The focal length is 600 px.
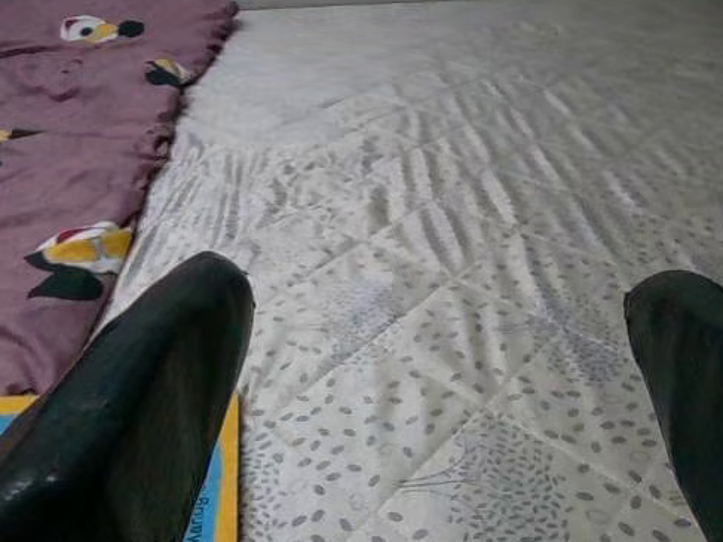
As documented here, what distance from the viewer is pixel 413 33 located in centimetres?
110.9

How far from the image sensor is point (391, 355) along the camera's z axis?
425 mm

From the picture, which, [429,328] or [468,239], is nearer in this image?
[429,328]

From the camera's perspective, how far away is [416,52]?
1.009m

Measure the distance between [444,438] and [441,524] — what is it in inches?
2.18

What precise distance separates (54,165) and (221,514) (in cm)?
49.2

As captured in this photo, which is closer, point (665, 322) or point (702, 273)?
point (665, 322)

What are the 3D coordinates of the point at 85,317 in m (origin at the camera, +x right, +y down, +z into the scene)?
(-0.207, 0.035, 0.470)

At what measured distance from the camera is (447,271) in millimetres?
501

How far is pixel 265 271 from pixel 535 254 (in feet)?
0.755

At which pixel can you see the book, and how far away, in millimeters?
(214, 517), 327 millimeters

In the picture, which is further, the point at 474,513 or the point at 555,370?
the point at 555,370

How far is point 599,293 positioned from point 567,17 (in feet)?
2.976

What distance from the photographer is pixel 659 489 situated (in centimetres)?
32.5

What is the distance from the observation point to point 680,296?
0.087 meters

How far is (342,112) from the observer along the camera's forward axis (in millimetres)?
806

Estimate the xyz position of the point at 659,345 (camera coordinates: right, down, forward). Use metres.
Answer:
(0.046, 0.012, 0.092)

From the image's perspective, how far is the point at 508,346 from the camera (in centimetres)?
42.2
